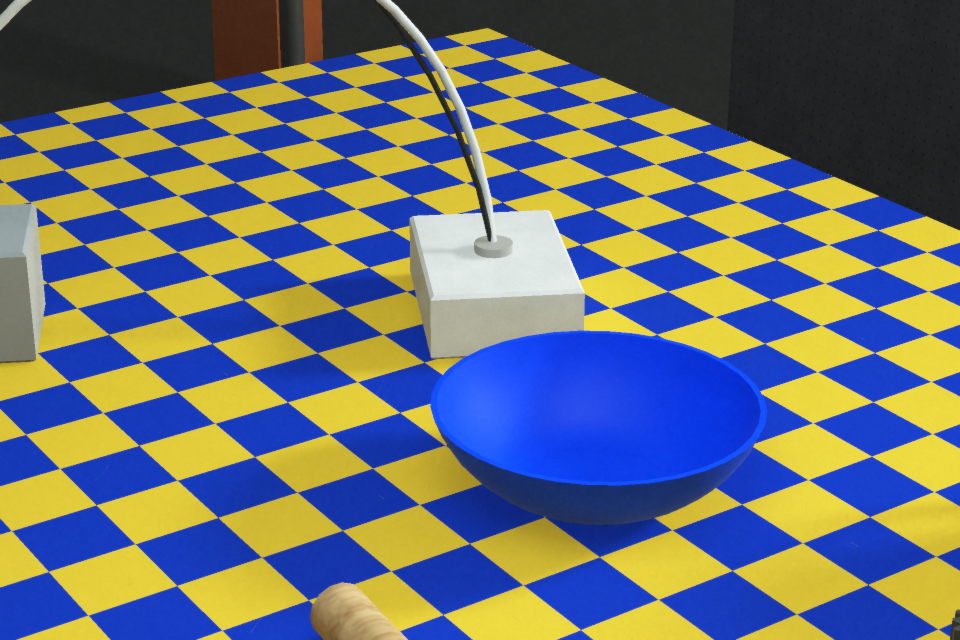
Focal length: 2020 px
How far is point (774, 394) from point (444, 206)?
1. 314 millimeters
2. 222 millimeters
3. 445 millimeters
1
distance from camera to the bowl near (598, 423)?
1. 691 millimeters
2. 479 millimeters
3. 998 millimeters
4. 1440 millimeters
3
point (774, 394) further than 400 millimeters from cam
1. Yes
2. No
1
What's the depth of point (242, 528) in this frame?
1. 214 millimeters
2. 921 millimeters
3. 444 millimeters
2
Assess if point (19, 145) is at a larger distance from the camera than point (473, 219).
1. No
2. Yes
2
